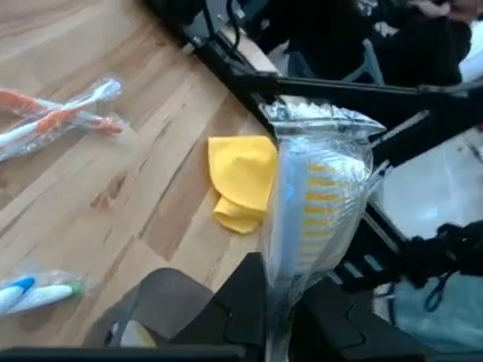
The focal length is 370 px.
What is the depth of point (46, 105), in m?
0.326
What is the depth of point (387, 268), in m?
0.687
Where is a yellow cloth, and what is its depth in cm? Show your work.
Location: (243, 155)
Opposite edges: (242, 136), (242, 233)
Size in pixels = 233 - 136 = 97 px
True size ~ 12.4 cm
Distance = focal length * true size / size in pixels = 370 * 12.4 / 97 = 47.3 cm
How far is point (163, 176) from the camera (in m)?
0.388
